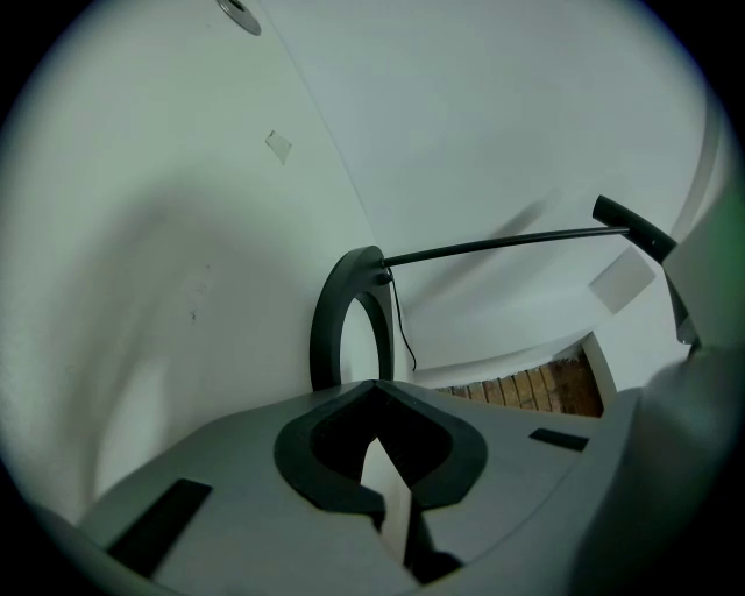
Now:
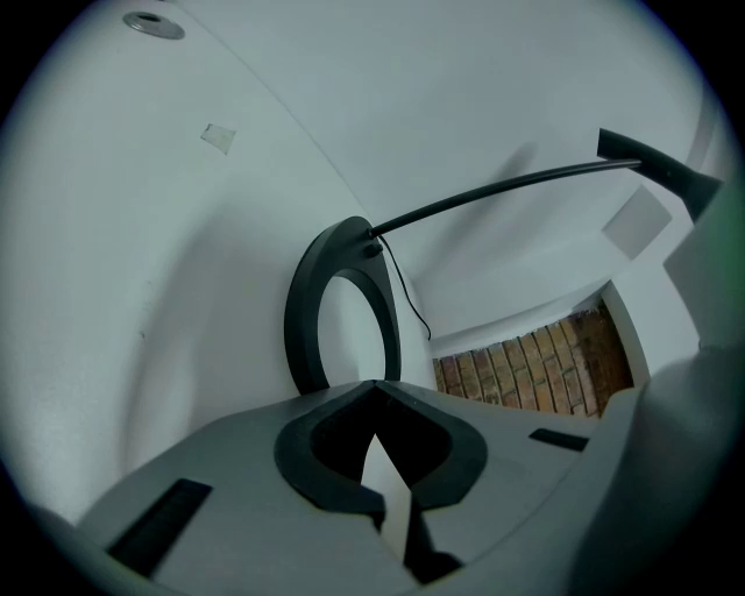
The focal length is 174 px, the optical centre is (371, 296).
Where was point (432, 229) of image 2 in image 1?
[432, 268]
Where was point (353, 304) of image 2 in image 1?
[355, 327]
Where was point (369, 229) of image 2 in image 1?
[382, 260]
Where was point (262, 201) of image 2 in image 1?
[305, 220]
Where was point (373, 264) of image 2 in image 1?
[382, 292]
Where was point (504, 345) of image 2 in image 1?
[484, 384]
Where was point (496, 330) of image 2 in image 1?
[478, 369]
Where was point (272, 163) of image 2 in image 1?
[315, 186]
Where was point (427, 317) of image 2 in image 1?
[414, 349]
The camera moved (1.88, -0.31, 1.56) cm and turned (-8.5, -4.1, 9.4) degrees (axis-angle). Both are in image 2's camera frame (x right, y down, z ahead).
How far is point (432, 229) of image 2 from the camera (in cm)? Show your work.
In image 1: (432, 268)
Lens distortion: small
Without the rotation = (432, 268) rotated by (8.5, 4.1, -9.4) degrees = (441, 228)
Parallax in x = 441 − 432 = 9 px, too small to triangulate
Depth ≈ 31.2 cm
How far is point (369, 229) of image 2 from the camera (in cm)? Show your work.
In image 1: (382, 260)
Lens distortion: small
Without the rotation = (382, 260) rotated by (8.5, 4.1, -9.4) degrees = (387, 229)
Parallax in x = 387 − 369 = 18 px
Pixels from centre = 387 − 371 = 16 px
Depth = (focal length × move right − pixels from centre × move ahead) / parallax = (174 × 1.88 − 16 × 1.56) / 18 = (327.12 − 24.96) / 18 = 302.16 / 18 = 16.8 cm
